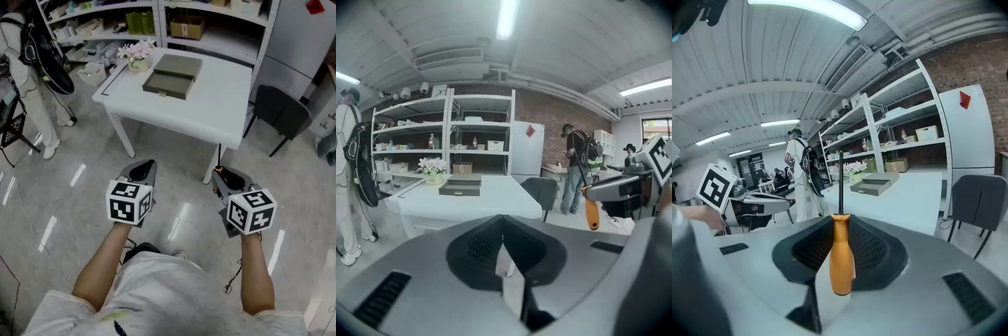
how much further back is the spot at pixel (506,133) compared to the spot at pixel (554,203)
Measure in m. 0.92
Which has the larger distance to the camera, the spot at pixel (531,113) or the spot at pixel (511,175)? spot at pixel (531,113)
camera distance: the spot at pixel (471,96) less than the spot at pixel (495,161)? Yes.
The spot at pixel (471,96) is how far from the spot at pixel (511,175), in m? 1.39
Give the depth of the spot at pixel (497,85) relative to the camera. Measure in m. 1.80
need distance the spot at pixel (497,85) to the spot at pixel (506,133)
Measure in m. 1.16
